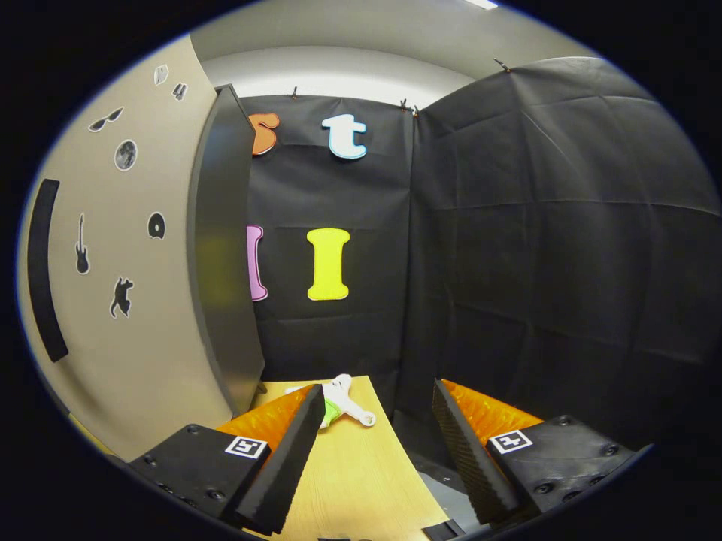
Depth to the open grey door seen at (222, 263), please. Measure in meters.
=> 0.473 metres
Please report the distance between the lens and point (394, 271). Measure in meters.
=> 1.049 metres
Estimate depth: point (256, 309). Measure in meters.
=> 0.890 metres
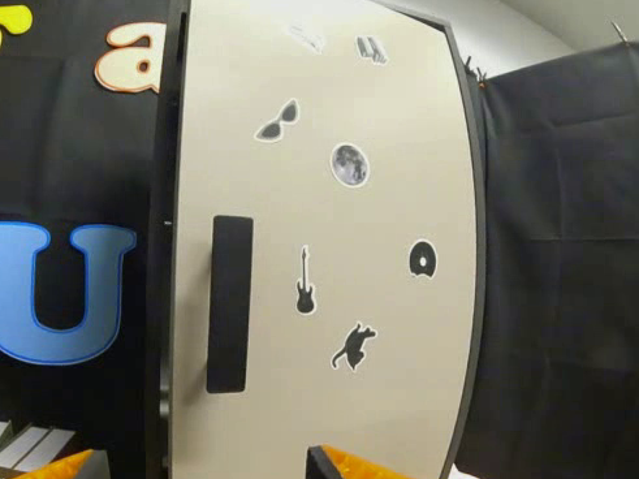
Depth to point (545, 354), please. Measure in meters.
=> 1.093 metres
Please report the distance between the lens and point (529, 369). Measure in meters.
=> 1.116 metres
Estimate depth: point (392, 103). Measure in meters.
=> 0.442 metres
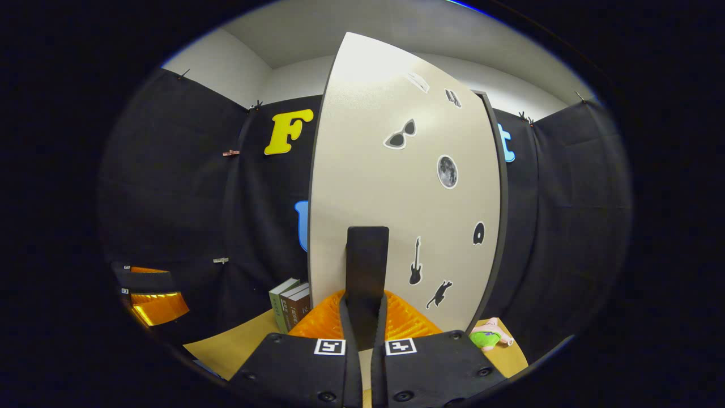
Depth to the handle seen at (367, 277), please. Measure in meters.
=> 0.147 metres
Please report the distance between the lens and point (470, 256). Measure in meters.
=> 0.273 metres
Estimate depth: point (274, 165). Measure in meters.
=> 0.907 metres
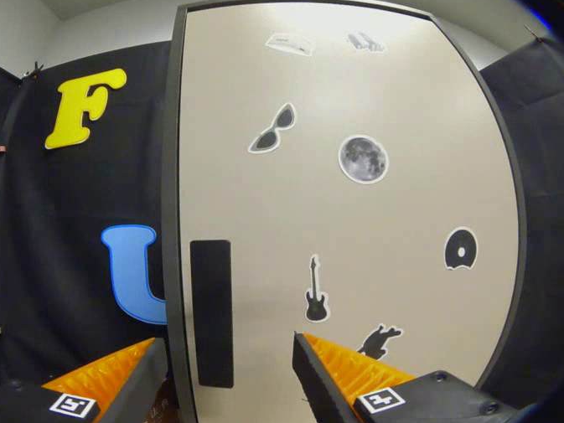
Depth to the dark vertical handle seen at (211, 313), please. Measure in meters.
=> 0.211 metres
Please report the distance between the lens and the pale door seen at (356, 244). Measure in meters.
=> 0.224 metres
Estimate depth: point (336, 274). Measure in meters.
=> 0.221 metres
